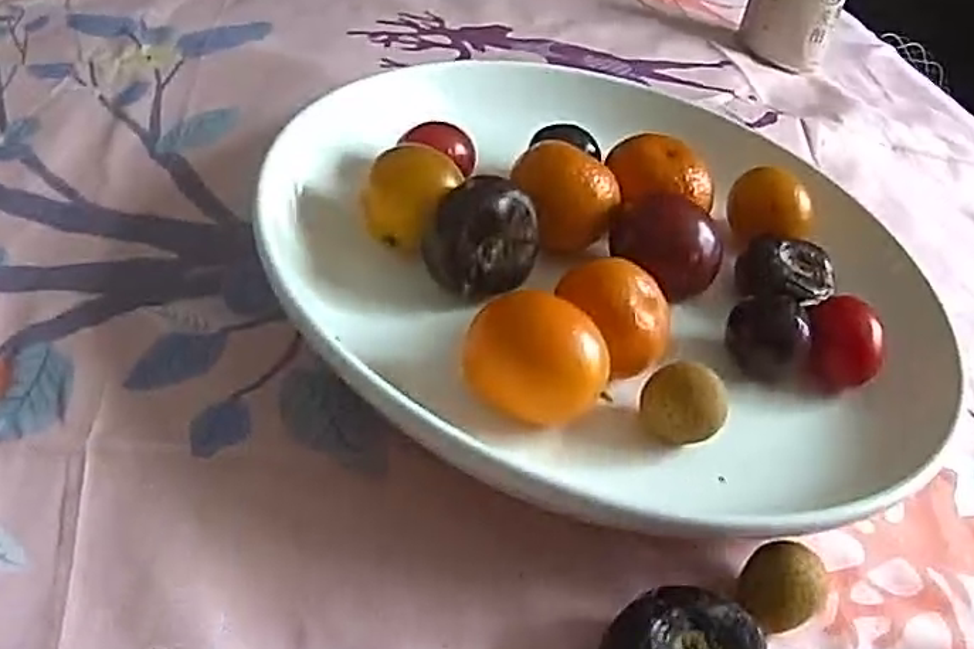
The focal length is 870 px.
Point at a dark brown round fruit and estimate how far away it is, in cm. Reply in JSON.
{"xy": [482, 243], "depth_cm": 26.7}
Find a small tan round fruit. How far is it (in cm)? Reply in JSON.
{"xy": [688, 403], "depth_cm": 24.3}
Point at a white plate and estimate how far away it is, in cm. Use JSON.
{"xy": [798, 459], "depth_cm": 25.8}
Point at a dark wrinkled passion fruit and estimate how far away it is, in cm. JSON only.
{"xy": [719, 645], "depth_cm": 19.3}
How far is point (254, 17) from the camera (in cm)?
44.3
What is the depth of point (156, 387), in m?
0.25
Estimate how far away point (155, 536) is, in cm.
21.5
